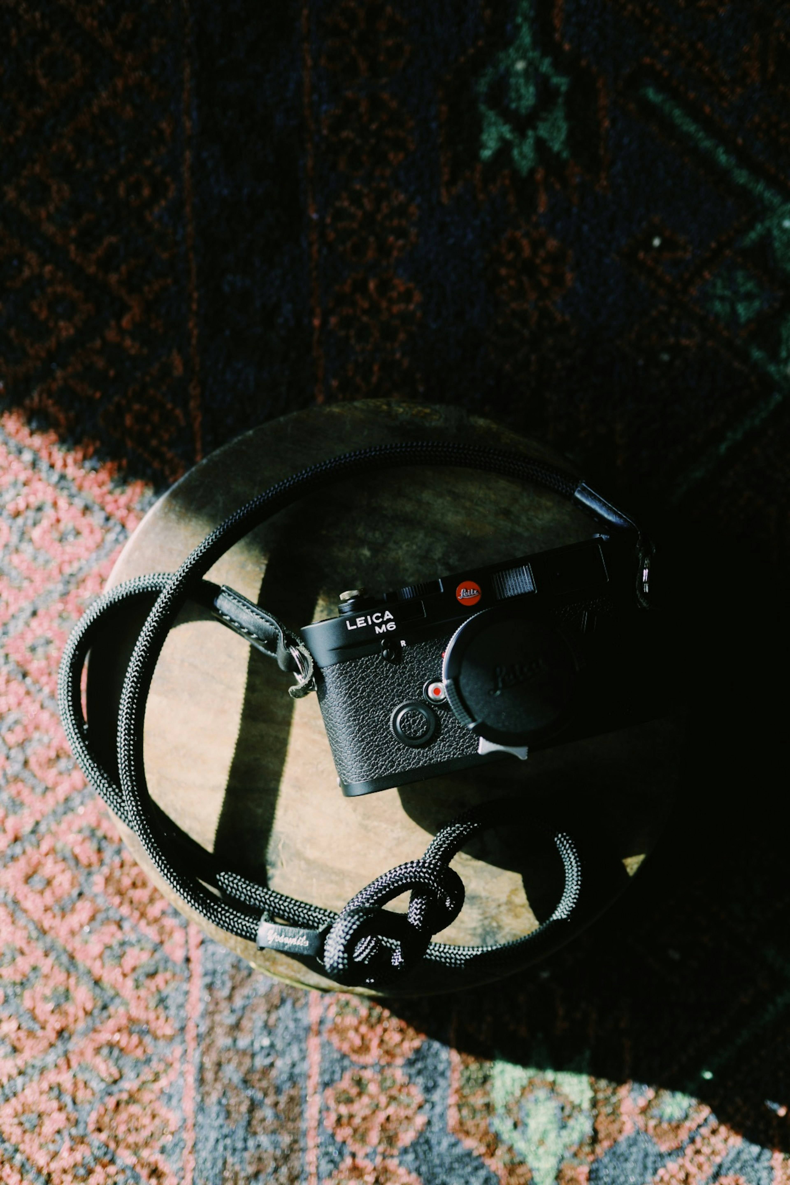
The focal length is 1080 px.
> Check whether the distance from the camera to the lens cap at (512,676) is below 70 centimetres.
yes
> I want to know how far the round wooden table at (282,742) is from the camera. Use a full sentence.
The round wooden table at (282,742) is at a depth of 46.6 centimetres.
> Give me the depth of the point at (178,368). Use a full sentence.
The point at (178,368) has a depth from the camera of 59.7 centimetres.
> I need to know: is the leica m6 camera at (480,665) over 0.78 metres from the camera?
no
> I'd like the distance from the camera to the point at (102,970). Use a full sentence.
From the lens, the point at (102,970) is about 58.2 centimetres away.
